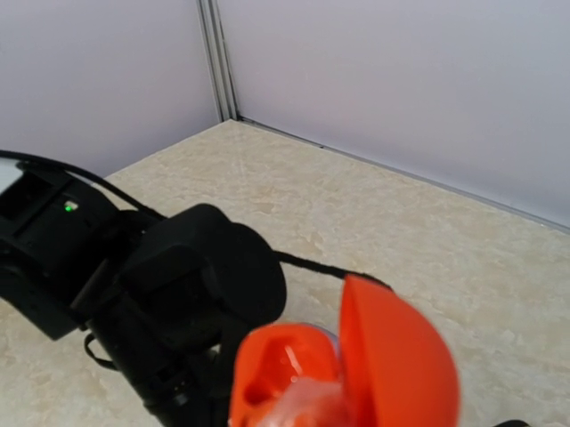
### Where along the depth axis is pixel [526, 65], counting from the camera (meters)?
0.51 meters

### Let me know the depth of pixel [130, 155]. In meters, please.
0.90 meters

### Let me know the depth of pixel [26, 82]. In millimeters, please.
709 millimeters

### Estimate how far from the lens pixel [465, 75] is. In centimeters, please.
58 centimeters

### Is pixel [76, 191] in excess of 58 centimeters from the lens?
no

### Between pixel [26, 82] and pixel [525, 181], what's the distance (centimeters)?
81 centimeters

